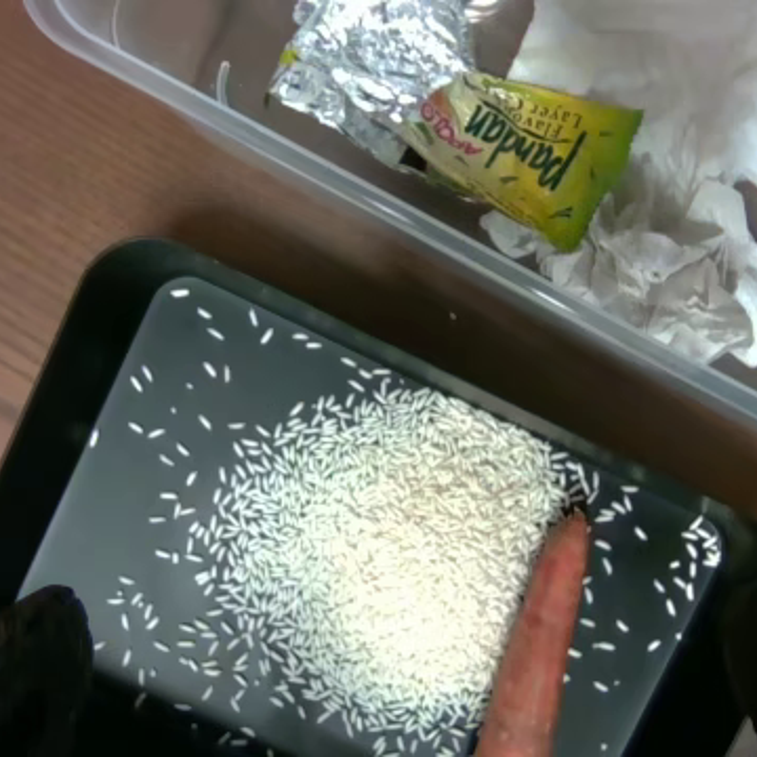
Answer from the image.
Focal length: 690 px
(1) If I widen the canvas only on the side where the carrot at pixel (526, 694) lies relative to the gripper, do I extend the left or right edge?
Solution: Right.
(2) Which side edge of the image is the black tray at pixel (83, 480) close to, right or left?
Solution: Left.
